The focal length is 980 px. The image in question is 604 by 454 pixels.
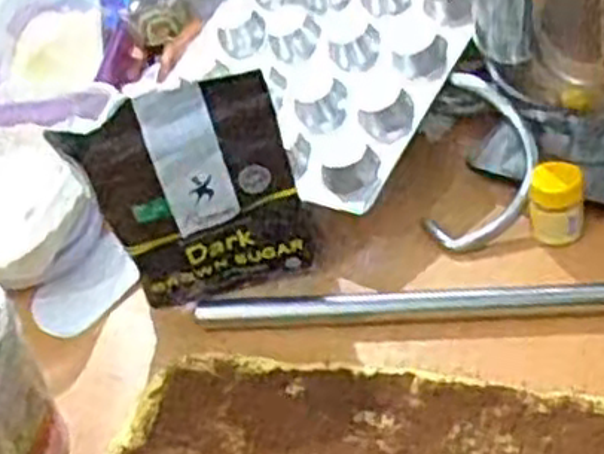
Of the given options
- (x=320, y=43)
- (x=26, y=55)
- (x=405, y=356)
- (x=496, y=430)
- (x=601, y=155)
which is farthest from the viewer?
(x=26, y=55)

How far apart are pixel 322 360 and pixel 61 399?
218 millimetres

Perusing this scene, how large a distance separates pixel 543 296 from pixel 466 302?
0.06 meters

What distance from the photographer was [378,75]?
3.026ft

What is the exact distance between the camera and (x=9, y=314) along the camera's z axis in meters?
0.69

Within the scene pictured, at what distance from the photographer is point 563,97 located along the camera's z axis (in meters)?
0.82

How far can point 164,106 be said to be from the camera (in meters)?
0.73

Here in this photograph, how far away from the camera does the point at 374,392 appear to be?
2.432 feet

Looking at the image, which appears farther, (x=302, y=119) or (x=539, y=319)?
(x=302, y=119)

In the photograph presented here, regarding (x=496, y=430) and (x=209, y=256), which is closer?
(x=496, y=430)

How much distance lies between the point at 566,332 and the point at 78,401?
0.39 meters

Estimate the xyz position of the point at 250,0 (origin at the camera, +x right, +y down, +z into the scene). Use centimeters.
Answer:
(-5.4, -23.8, 103.2)

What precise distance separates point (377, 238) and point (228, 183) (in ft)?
0.48

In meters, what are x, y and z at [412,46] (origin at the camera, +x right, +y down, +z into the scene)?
(0.104, -0.169, 0.912)

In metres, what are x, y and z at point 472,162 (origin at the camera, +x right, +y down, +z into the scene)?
(0.158, -0.059, 0.899)

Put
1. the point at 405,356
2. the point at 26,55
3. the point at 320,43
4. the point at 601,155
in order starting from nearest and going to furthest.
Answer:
1. the point at 405,356
2. the point at 601,155
3. the point at 320,43
4. the point at 26,55

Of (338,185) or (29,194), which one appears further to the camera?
(29,194)

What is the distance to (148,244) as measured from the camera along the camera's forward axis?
79.1 cm

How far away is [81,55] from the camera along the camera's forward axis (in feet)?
3.67

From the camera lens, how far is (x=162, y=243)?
793mm

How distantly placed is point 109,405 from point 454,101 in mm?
430

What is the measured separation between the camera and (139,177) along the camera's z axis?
76.1cm

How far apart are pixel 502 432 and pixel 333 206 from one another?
246mm
